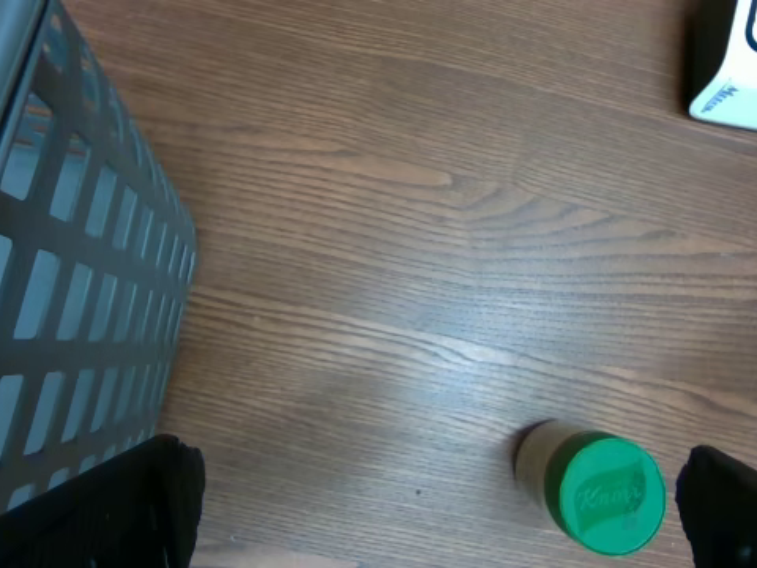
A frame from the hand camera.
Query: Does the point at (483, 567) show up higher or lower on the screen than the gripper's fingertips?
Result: lower
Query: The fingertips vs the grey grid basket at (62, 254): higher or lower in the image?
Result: lower
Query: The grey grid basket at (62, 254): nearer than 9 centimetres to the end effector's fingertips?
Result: no
